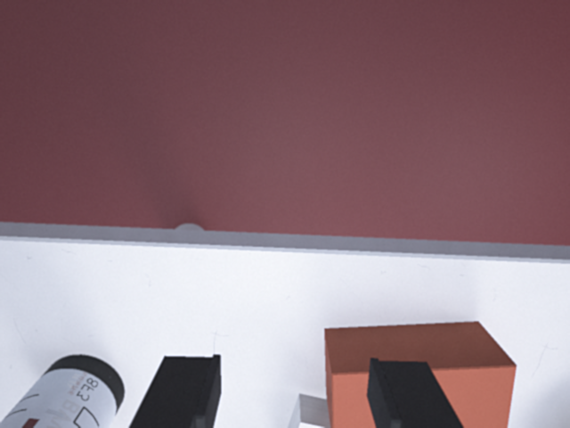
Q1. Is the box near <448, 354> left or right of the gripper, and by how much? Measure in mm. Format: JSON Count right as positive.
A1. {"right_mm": 93}

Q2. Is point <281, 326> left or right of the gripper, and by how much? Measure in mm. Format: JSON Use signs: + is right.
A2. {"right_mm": -5}

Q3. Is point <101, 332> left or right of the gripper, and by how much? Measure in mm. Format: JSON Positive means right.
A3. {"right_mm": -127}

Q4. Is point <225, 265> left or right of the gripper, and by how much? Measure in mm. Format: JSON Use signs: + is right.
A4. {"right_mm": -41}

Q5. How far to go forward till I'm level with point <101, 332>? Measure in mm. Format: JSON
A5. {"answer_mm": 130}

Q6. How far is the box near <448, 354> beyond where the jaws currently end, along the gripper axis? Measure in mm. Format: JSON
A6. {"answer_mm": 97}

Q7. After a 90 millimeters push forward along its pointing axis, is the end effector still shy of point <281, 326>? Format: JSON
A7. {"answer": true}

